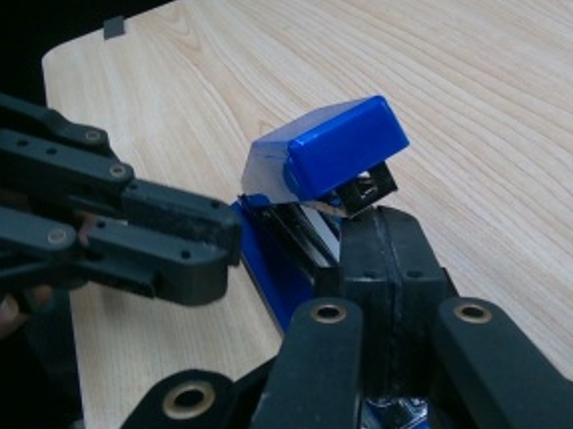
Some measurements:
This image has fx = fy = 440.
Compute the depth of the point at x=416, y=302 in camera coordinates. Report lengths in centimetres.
Roughly 7.6cm.
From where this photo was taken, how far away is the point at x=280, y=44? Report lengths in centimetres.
34.6cm or so.
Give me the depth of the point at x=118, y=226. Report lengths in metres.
0.135m from the camera.
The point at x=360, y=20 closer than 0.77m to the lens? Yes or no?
yes
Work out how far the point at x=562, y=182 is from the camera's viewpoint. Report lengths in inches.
It's about 7.2in away.
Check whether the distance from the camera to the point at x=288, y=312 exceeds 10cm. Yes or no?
yes
